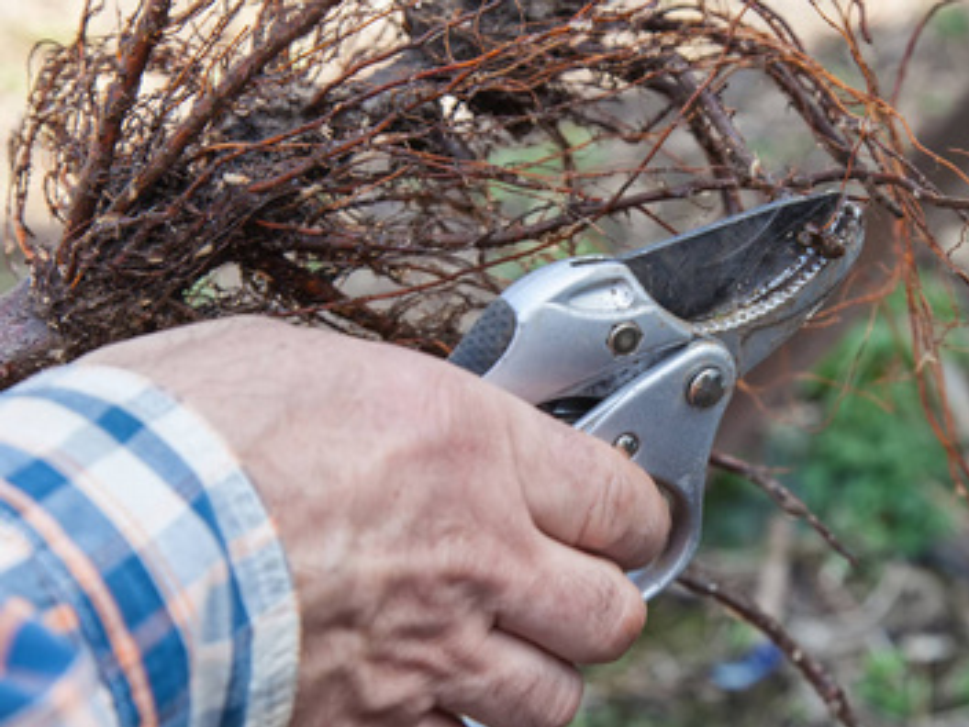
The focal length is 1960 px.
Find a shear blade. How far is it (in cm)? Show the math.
Pixel: (755, 271)
Opposite edges: (659, 304), (863, 235)
Span in pixels = √((863 − 659)² + (304 − 235)²) = 215 px
Physical span ≈ 5.0 cm
Distance = focal length × physical span / span in pixels = 1960 × 5.0 / 215 = 45.6 cm
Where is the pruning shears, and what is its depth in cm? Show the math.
Pixel: (667, 337)
Opposite edges: (551, 414), (860, 210)
Span in pixels = √((860 − 551)² + (414 − 210)²) = 370 px
Physical span ≈ 8.5 cm
Distance = focal length × physical span / span in pixels = 1960 × 8.5 / 370 = 45.0 cm
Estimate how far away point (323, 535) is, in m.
0.385
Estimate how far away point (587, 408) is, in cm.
44.9
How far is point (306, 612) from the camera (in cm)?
38.5
